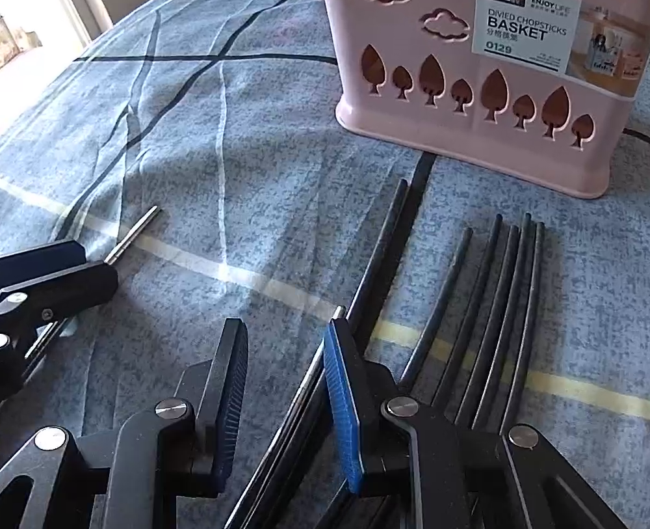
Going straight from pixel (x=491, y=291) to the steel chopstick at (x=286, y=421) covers 0.084 m.
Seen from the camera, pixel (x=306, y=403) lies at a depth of 0.125 m.
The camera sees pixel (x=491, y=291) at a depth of 0.138 m.
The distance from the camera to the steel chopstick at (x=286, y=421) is 0.123 m.
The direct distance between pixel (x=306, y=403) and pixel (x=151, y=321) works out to 0.070 m.
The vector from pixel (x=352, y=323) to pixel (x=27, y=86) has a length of 3.063 m.
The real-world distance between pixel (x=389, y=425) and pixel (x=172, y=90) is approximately 0.248 m.
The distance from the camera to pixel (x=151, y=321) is 0.147 m.
